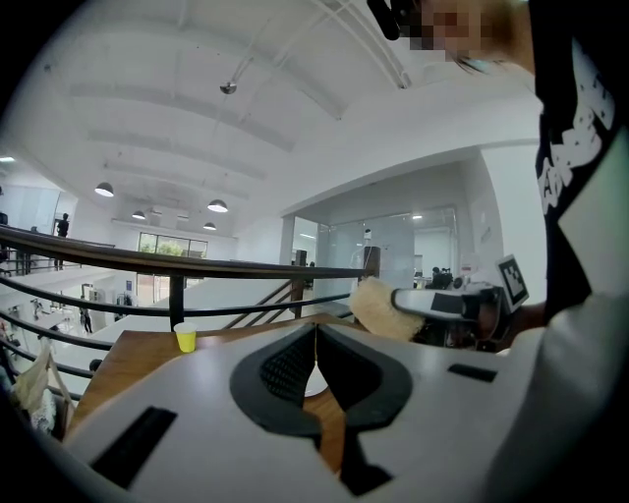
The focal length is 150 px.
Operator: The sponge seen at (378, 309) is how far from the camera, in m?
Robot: ~0.152 m
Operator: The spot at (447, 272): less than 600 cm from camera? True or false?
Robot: True
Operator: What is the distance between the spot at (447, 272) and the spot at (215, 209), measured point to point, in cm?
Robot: ~593.6 cm
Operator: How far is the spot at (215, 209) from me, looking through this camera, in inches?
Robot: ~130.7 in
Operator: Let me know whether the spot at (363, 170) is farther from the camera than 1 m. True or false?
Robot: True
